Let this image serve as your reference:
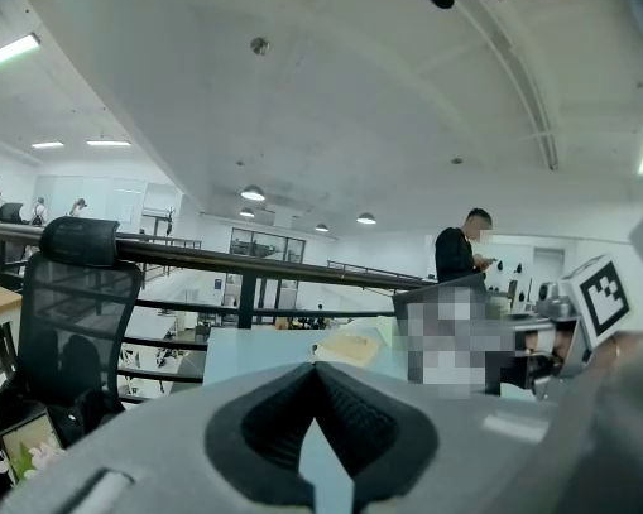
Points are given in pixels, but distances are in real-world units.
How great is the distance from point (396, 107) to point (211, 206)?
17.509ft

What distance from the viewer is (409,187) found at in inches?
173.83

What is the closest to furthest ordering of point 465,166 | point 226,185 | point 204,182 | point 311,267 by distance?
point 311,267 → point 465,166 → point 204,182 → point 226,185

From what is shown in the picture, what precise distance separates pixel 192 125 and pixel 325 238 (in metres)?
5.11

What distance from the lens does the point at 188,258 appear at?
62.0 cm

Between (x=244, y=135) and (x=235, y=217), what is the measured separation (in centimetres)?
328.5

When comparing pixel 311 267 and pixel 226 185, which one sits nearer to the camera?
pixel 311 267

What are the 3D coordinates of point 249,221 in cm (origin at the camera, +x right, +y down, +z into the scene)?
(-237.3, -119.4, 603.2)

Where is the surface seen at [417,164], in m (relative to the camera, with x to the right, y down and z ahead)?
(1.954, -1.896, 3.498)

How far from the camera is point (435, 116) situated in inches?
89.15

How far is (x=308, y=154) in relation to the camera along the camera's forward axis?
3631 mm

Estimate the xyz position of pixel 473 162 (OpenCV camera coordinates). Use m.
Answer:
(2.925, -1.868, 2.965)

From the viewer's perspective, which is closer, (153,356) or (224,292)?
(153,356)

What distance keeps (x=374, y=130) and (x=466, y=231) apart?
2.47 meters

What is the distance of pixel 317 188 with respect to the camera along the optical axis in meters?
5.02

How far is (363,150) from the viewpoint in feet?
11.14

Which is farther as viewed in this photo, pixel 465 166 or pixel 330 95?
pixel 465 166

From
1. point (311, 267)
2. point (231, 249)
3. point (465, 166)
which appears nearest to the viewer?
point (311, 267)

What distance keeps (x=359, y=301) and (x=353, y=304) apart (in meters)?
0.23

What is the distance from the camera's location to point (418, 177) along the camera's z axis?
3.93 metres

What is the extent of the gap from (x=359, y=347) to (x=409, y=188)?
16.020ft

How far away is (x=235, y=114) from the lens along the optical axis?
2.49 metres

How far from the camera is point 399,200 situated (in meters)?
4.85
